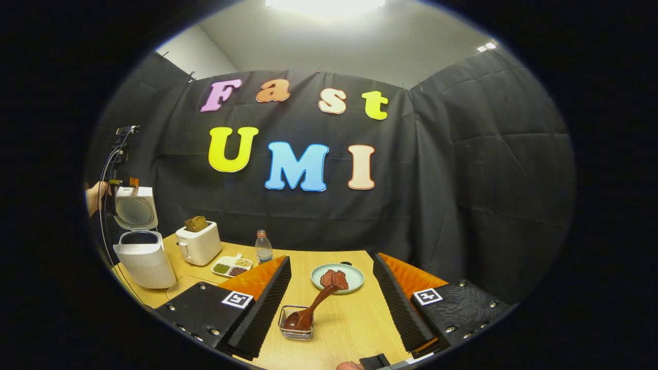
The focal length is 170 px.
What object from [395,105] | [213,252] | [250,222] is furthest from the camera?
[395,105]

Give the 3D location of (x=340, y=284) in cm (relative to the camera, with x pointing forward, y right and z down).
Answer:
(48.2, 3.6, 38.2)

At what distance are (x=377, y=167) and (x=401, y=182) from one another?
20.2cm

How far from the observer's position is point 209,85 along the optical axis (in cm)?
81.1

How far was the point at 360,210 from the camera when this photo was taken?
98.3 centimetres

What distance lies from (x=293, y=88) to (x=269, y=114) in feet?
0.95

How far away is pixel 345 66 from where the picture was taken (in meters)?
1.17

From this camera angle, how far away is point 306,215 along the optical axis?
0.95 m

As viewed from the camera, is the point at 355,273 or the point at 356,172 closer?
the point at 355,273

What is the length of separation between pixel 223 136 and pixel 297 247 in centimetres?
91.5

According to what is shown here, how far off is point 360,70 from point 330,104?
713 mm

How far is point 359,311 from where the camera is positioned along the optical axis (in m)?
0.35

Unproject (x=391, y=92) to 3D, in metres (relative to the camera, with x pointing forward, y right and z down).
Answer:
(1.073, 0.505, -0.864)

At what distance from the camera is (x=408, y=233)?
0.93m

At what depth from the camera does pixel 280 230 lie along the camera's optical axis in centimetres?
92.6

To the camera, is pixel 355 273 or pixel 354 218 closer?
pixel 355 273

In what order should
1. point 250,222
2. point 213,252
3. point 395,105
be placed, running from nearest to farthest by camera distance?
point 213,252, point 250,222, point 395,105

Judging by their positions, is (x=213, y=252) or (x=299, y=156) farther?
(x=299, y=156)

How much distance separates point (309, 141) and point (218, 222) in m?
0.82

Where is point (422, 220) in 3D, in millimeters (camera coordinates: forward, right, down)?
(835, 534, 221)

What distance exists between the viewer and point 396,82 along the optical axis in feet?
4.00

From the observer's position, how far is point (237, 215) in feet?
2.92

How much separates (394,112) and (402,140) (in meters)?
0.25
